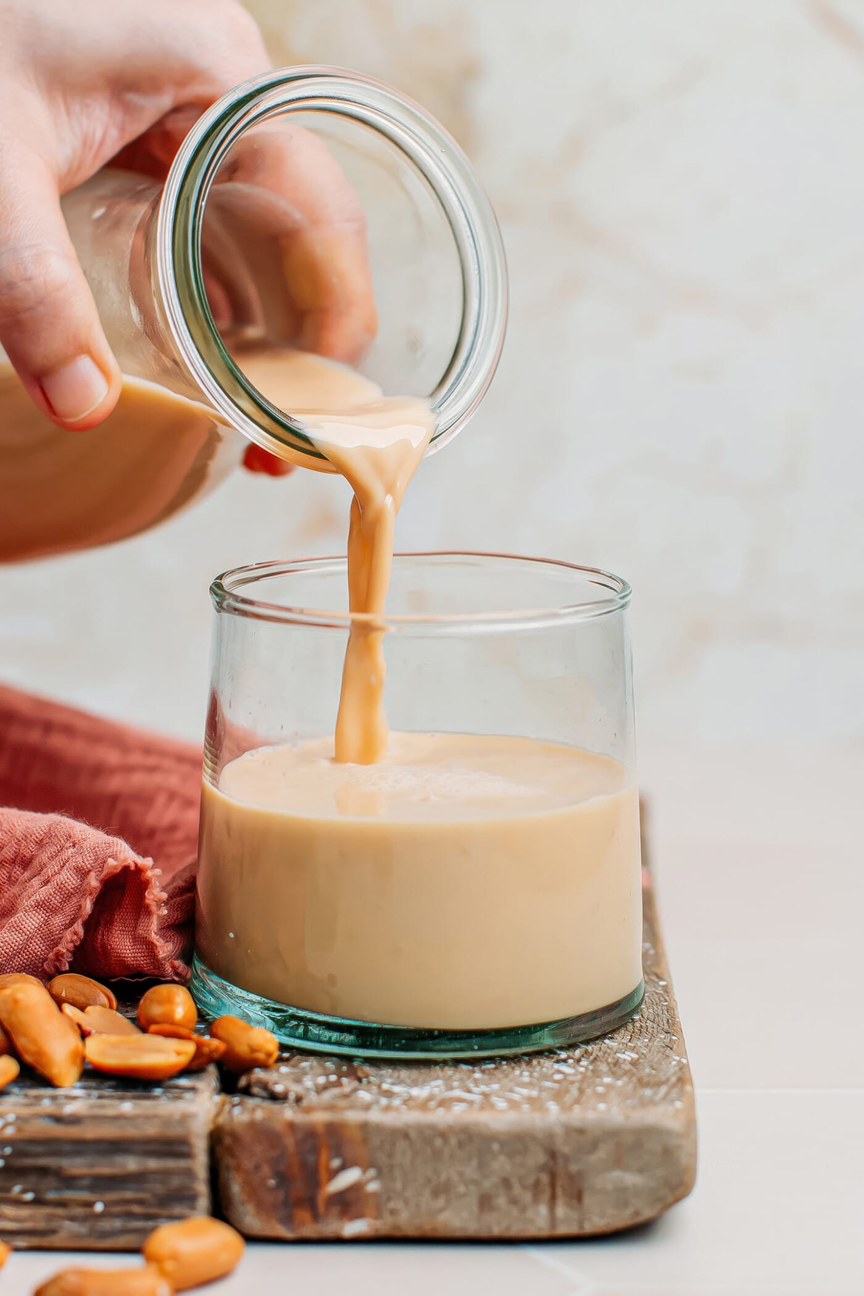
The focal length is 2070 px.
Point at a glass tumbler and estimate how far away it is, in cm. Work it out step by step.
Location: (446, 857)
Edge pixels: (403, 1055), (446, 553)
Apparent size = √((446 − 403)² + (1055 − 553)²) = 504 px
Physical size ≈ 9.2 cm
Distance from the camera = focal length × physical size ÷ apparent size = 2070 × 9.2 ÷ 504 = 37.8 cm
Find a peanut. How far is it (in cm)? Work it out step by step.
Location: (139, 1055)
Edge pixels: (84, 1051), (192, 1058)
Apparent size = √((192 − 84)² + (1058 − 1051)²) = 108 px
Physical size ≈ 1.9 cm
Distance from the camera = focal length × physical size ÷ apparent size = 2070 × 1.9 ÷ 108 = 36.4 cm
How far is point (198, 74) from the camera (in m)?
0.473
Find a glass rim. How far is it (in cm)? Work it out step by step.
Location: (420, 619)
Edge pixels: (210, 592), (630, 597)
Apparent size = √((630 − 210)² + (597 − 592)²) = 420 px
Physical size ≈ 7.7 cm
Distance from the camera = focal length × physical size ÷ apparent size = 2070 × 7.7 ÷ 420 = 38.0 cm
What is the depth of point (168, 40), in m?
0.461
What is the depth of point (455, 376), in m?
0.448
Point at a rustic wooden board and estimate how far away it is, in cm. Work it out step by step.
Location: (466, 1139)
Edge pixels: (218, 1174), (692, 1104)
Apparent size = √((692 − 218)² + (1174 − 1104)²) = 479 px
Physical size ≈ 8.0 cm
Distance from the camera = focal length × physical size ÷ apparent size = 2070 × 8.0 ÷ 479 = 34.6 cm
